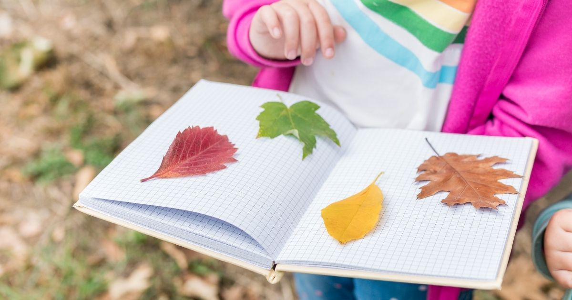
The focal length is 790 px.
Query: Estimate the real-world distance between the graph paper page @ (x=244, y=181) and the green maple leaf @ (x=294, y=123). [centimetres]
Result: 7.3
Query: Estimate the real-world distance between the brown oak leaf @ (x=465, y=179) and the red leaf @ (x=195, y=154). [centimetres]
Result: 18.3
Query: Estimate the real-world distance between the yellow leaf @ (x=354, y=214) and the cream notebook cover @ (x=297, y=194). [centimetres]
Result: 5.3
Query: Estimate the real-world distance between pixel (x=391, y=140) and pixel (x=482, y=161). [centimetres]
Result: 7.3
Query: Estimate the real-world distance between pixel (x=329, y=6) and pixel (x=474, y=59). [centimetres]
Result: 11.6
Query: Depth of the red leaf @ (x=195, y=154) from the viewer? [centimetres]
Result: 54.6
